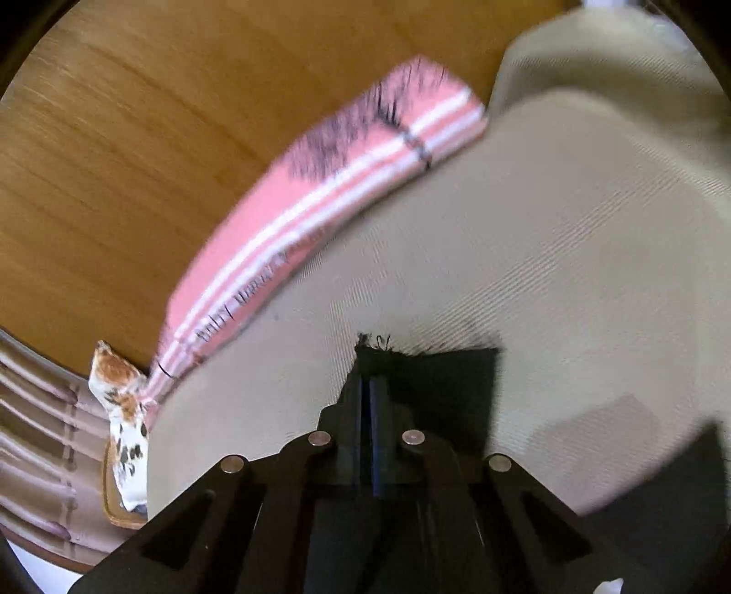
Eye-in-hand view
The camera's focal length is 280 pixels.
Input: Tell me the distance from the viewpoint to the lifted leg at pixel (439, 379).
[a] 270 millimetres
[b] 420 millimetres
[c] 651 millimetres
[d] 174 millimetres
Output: d
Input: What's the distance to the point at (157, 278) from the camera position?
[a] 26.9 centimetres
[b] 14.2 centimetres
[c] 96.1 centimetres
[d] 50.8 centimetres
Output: d
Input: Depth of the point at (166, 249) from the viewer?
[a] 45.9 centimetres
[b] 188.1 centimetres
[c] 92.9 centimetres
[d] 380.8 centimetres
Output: a
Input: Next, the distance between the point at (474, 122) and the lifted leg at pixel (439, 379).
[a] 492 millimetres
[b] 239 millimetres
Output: b
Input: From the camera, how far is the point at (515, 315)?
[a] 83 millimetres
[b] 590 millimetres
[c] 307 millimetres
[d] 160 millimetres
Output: d
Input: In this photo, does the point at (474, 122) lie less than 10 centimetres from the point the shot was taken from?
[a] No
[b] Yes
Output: a
